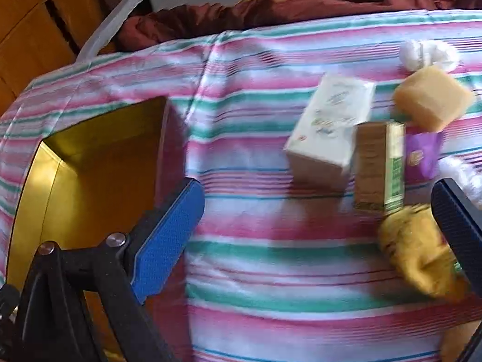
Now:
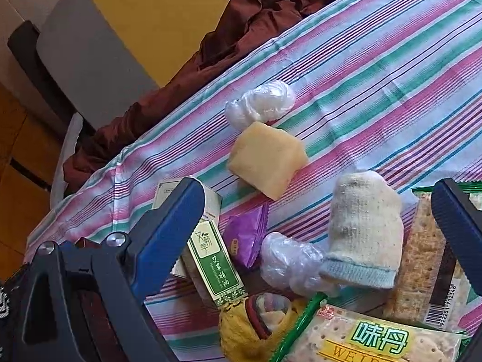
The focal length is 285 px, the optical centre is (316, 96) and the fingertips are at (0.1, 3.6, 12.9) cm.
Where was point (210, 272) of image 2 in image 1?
[390, 174]
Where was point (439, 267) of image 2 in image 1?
out of view
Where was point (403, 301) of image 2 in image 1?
out of view
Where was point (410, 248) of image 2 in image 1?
out of view
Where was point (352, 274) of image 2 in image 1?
out of view
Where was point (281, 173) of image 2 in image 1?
[456, 114]
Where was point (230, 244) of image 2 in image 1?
[409, 155]
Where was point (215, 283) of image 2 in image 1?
[389, 187]
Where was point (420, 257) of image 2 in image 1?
out of view
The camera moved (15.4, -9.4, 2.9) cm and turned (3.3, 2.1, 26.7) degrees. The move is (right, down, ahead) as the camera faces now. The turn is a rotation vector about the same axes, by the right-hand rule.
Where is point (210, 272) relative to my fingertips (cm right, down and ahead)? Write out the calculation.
Same point in image 1: (390, 174)
Lens distortion: too large to triangulate
Estimated depth: about 17.5 cm
Right of the camera: about -8.1 cm
Down from the camera: about 13.3 cm
From the fingertips = (right, down, depth) - fingertips = (-8.1, 13.3, 17.5) - (0.1, 3.6, 12.9) = (-8.2, 9.7, 4.6) cm
Would closing now pinch that exact spot? no
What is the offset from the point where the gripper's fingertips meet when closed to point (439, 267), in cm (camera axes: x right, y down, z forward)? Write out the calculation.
Same point in image 1: out of view, so can't triangulate
Estimated depth: about 14.0 cm
Right of the camera: about 7.5 cm
Down from the camera: about 10.5 cm
From the fingertips = (right, down, depth) - fingertips = (7.5, 10.5, 14.0) - (0.1, 3.6, 12.9) = (7.4, 6.9, 1.1) cm
Would closing now pinch that exact spot? no
